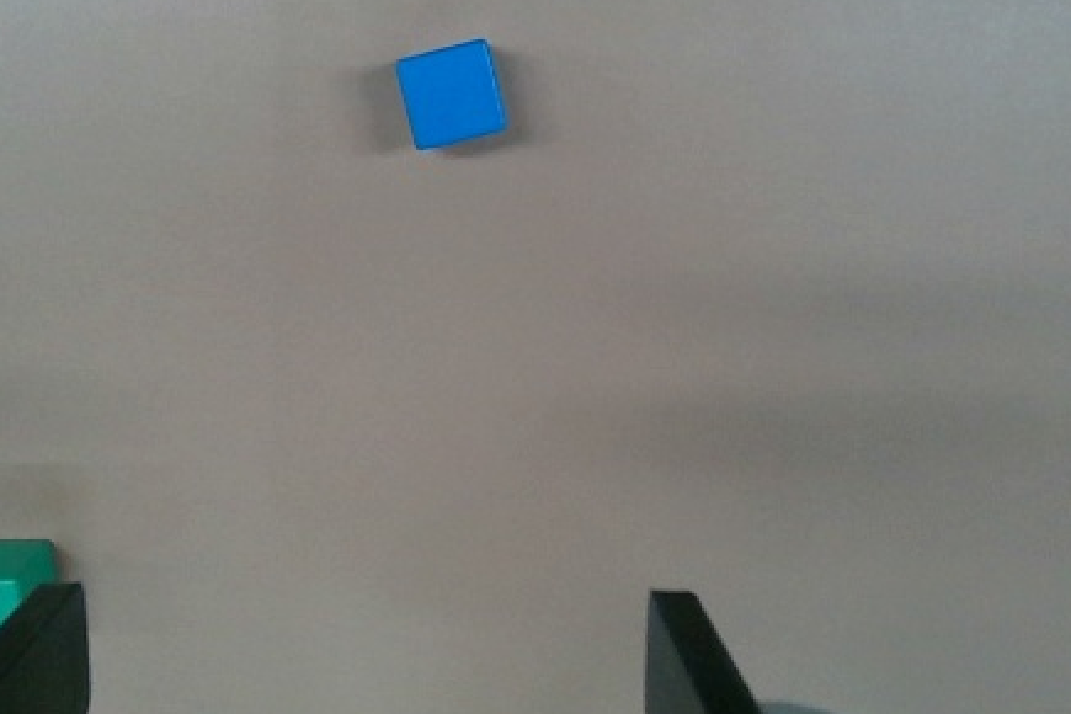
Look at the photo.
Let me know whether the blue block at (451, 97) exceeds 0.02 meters in width.
yes
